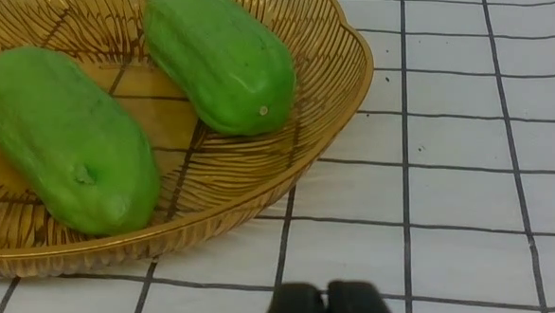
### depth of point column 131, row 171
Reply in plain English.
Relative to the camera, point column 131, row 171 sits at a depth of 31.7 cm.

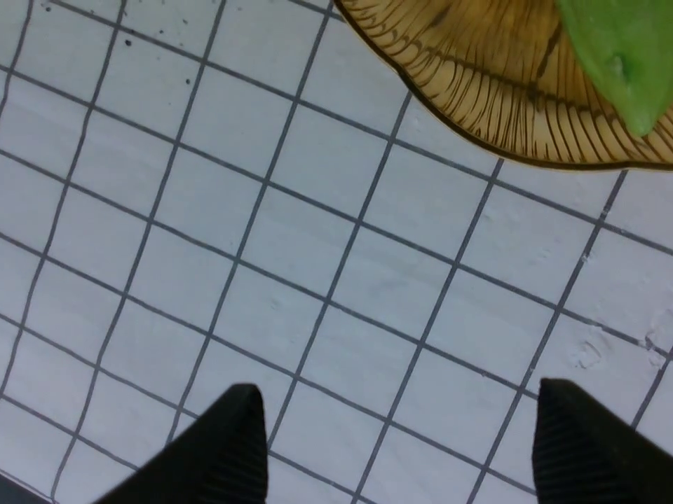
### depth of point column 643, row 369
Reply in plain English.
Relative to the camera, point column 643, row 369 sits at a depth of 26.5 cm.

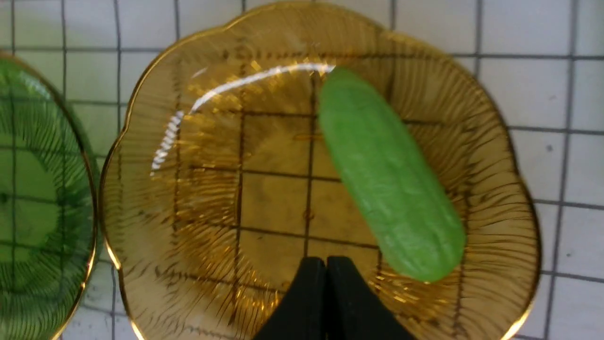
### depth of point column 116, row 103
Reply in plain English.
Relative to the camera, point column 116, row 103 sits at a depth of 30.9 cm.

